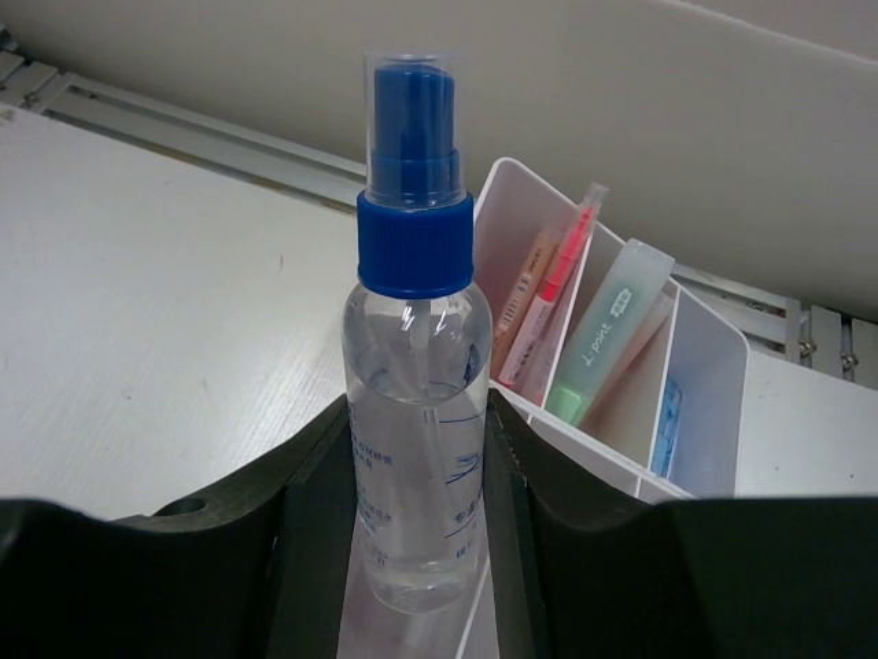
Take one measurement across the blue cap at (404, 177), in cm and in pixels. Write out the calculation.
Real size ≈ 1.7 cm
Endpoints: (368, 177), (461, 177)
Size in pixels = 461 - 368 = 93 px
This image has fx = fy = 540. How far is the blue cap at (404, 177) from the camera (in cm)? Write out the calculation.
Distance from the camera = focal length · real size / size in pixels = 540 · 1.7 / 93 = 9.9 cm
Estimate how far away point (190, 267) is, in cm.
34.3
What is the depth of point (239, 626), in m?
0.062
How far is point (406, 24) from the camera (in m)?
0.320
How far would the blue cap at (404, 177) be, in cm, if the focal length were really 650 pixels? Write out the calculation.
Distance from the camera = focal length · real size / size in pixels = 650 · 1.7 / 93 = 11.9 cm
